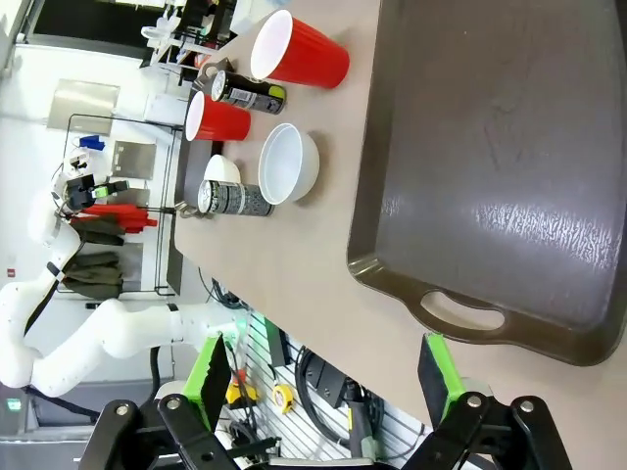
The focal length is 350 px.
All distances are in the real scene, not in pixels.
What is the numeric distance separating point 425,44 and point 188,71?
353.2 centimetres

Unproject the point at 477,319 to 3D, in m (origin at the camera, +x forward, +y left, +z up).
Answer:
(0.284, -0.142, -0.067)

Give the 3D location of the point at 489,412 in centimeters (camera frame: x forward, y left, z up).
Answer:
(9.3, -5.5, -5.3)

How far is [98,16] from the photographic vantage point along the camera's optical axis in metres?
2.923

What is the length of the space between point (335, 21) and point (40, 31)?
4259 millimetres

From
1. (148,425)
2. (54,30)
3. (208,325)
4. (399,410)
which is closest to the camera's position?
(148,425)

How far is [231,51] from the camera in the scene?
0.796m

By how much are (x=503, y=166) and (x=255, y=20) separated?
2546 mm

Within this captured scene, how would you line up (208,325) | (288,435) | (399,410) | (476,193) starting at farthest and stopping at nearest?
1. (208,325)
2. (288,435)
3. (399,410)
4. (476,193)

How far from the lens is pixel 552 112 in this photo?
0.231 meters

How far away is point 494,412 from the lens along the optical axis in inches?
3.70

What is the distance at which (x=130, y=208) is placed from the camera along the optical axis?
3.532 meters

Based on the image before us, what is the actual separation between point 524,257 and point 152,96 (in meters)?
4.190

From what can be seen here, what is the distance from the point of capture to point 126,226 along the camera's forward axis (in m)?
3.534

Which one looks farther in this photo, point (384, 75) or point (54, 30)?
point (54, 30)

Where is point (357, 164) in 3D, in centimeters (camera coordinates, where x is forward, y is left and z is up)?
(42.9, -5.3, 9.6)

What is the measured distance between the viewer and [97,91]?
10.403 ft

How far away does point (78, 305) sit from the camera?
3478 mm

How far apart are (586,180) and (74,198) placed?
1.005 m

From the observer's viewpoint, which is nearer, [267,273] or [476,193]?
[476,193]

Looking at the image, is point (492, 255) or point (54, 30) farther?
point (54, 30)

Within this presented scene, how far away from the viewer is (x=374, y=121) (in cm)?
37.5
